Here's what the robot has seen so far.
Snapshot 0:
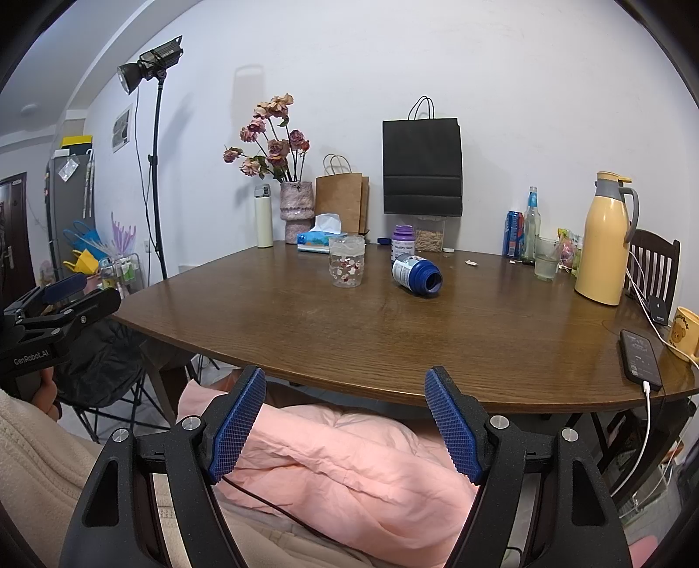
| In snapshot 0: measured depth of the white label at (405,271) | 18.3 inches |
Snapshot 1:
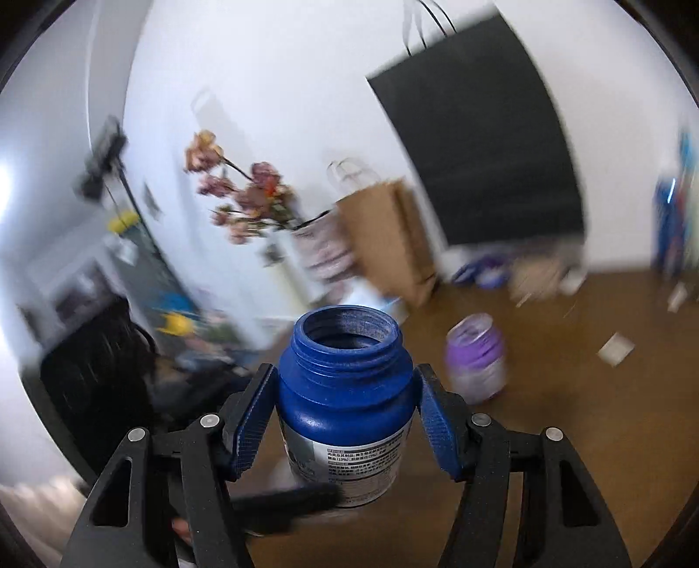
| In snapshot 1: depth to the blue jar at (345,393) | 3.4 inches |
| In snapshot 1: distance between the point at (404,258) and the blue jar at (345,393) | 18.3 inches |
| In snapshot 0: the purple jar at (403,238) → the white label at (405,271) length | 8.3 inches |
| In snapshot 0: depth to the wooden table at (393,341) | 12.8 inches |
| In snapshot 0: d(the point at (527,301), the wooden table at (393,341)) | 12.6 inches |
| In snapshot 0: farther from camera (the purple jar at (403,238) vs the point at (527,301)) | the purple jar at (403,238) |
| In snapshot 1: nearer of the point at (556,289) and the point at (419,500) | the point at (419,500) |
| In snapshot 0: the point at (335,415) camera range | 11.3 inches |
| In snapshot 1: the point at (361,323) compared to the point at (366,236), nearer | the point at (361,323) |
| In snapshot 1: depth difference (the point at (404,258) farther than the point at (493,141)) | 10.0 inches |
